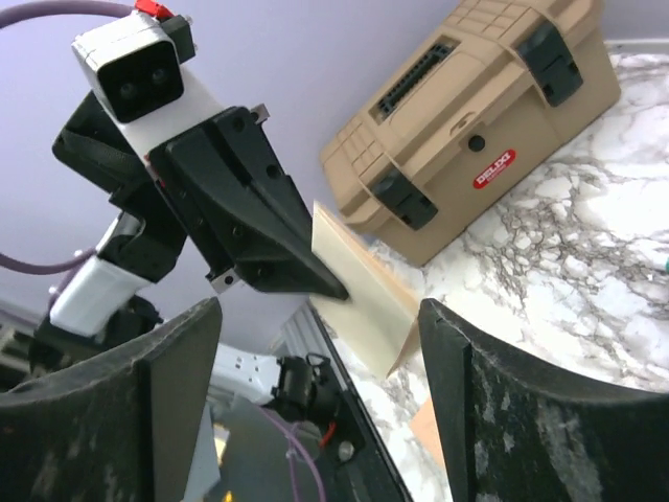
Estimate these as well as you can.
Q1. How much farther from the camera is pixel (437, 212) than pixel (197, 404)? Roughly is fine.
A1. 52 centimetres

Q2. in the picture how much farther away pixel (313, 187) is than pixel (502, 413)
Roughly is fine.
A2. 76 centimetres

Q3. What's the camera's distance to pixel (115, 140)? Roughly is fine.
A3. 28 centimetres

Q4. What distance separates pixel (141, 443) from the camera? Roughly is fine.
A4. 9 centimetres

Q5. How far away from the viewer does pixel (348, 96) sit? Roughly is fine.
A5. 78 centimetres

